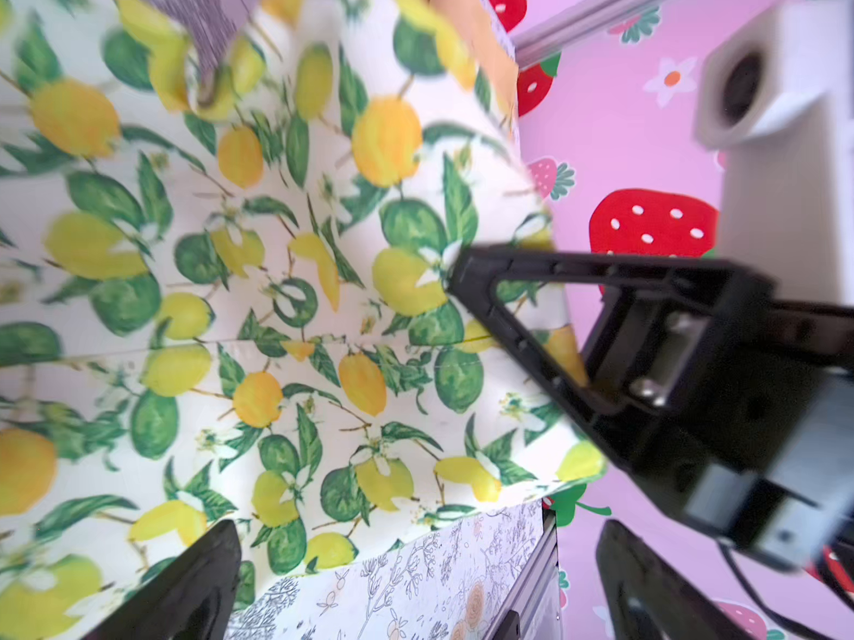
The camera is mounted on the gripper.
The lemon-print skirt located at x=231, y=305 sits 12.6 centimetres from the gripper's fingertips.
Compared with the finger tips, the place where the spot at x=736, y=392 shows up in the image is higher.
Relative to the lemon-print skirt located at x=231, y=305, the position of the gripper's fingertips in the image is lower.
